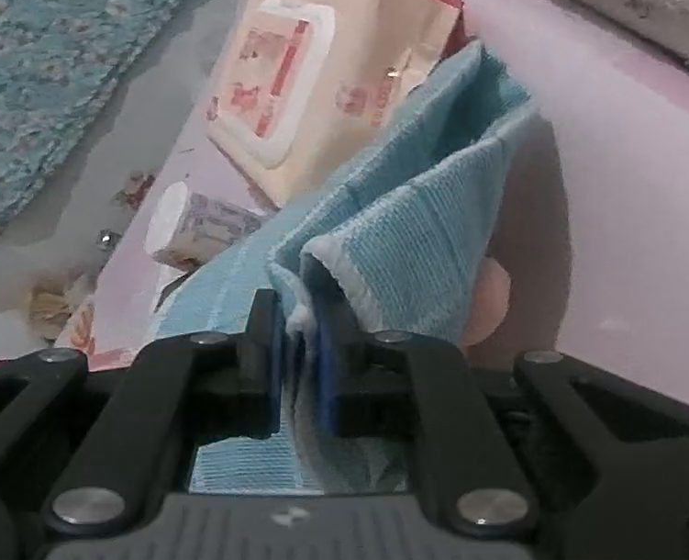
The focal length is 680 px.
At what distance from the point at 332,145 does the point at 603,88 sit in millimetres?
112

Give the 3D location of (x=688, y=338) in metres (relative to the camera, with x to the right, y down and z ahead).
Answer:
(0.096, 0.020, 0.176)

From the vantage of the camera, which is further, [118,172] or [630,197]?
[118,172]

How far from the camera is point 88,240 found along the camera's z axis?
1957mm

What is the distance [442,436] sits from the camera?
2.93 inches

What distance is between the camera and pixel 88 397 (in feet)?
0.278

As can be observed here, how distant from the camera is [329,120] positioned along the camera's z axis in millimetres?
276

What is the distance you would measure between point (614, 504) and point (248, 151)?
11.14 inches

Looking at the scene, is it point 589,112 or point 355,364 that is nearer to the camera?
point 355,364

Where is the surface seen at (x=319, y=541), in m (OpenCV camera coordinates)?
(-0.002, 0.024, 0.059)

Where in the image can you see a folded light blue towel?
[401,207]

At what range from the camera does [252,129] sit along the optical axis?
32.4 cm

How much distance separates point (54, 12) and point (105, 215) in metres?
0.618

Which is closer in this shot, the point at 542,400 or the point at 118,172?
the point at 542,400

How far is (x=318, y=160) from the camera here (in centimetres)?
28.0

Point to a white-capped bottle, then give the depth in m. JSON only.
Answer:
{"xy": [190, 217], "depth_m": 0.343}

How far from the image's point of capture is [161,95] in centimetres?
181.2

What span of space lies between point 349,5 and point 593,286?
0.523 feet

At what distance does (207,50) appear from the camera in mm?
1784
